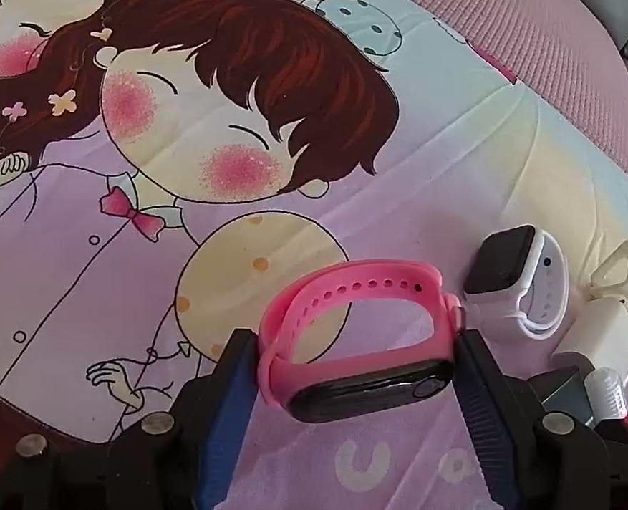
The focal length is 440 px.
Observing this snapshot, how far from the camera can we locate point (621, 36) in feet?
2.16

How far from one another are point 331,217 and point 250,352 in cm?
8.0

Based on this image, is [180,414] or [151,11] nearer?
[180,414]

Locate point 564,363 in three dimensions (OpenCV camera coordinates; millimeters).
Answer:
(118, 54, 181)

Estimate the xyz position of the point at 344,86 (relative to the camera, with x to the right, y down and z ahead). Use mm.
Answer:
(14, -84, 207)

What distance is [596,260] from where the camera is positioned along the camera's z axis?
0.23 m

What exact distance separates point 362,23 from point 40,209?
208 millimetres

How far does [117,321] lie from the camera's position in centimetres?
13.1

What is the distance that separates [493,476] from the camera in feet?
0.25

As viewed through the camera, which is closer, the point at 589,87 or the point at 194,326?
the point at 194,326

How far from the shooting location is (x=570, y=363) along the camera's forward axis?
17.7 centimetres

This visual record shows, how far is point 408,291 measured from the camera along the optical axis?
0.459 ft

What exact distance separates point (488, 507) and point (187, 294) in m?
0.14

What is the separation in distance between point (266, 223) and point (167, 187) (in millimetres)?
40

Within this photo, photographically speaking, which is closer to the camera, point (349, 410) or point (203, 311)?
point (349, 410)

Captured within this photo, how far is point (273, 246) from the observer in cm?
16.2

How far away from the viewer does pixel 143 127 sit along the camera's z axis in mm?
160
